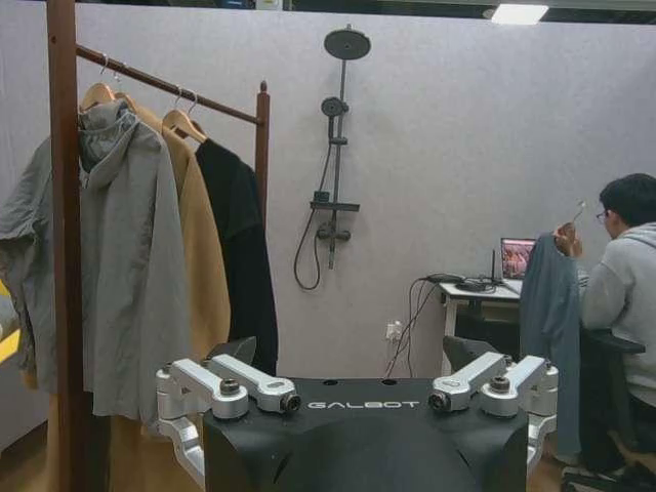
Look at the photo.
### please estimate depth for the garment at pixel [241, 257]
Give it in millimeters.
1056 millimeters.

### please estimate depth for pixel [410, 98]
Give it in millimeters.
2158 millimeters.

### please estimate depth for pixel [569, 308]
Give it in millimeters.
1296 millimeters.

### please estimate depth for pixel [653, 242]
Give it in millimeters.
1250 millimeters.

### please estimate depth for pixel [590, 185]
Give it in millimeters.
2177 millimeters.

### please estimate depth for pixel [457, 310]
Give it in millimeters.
1997 millimeters.

